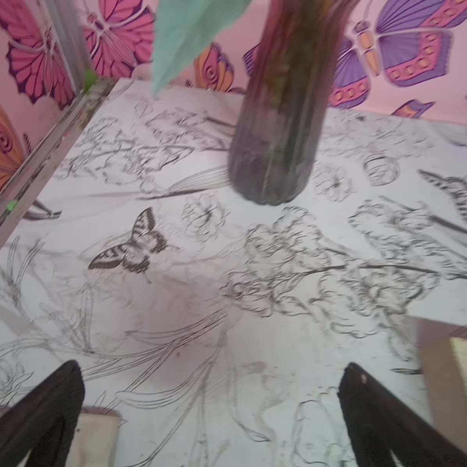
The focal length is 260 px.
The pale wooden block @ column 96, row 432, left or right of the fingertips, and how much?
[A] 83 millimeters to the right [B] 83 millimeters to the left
B
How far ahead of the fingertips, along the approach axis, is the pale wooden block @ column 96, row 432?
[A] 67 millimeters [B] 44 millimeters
B
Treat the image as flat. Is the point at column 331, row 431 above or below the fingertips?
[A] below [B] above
A
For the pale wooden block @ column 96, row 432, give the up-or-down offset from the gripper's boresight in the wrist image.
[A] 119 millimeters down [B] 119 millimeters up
A
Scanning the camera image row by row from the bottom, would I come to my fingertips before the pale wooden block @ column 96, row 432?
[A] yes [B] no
B
